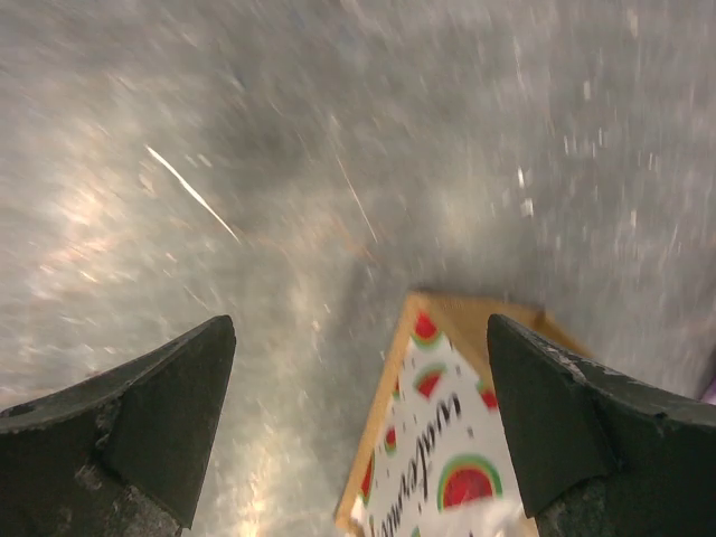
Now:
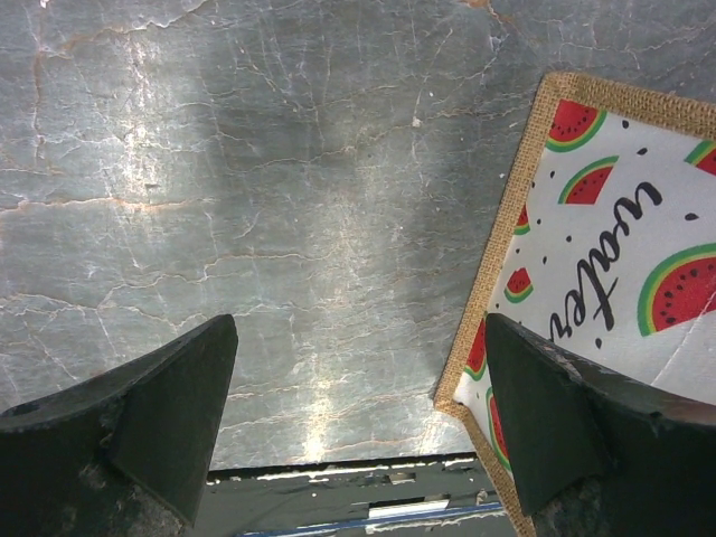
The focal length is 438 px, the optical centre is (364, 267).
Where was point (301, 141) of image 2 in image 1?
hidden
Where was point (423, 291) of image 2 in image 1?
[324, 438]
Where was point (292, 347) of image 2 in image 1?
[216, 482]
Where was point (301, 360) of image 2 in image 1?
[223, 492]
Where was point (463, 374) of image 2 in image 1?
[358, 496]
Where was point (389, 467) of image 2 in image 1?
out of view
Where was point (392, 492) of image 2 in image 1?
out of view
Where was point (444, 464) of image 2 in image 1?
out of view
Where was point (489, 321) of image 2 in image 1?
on the gripper
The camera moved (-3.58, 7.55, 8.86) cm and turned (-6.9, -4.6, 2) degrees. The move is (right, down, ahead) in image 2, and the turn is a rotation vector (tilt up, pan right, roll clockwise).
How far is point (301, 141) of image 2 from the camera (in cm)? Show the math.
In image 1: hidden, so can't triangulate
Estimated depth: about 20.8 cm
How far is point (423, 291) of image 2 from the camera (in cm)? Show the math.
In image 1: (324, 438)
Lens distortion: small
Without the rotation = (324, 438) rotated by (6.9, 4.6, -2) degrees = (365, 380)
Shift in y = 380 - 291 = 89 px
Pixels from centre = 380 - 267 = 113 px
Depth = (focal length * move down - pixels from centre * move ahead) / shift = (438 * 7.55 - 113 * 8.86) / 89 = (3306.9 - 1001.18) / 89 = 2305.72 / 89 = 25.9 cm
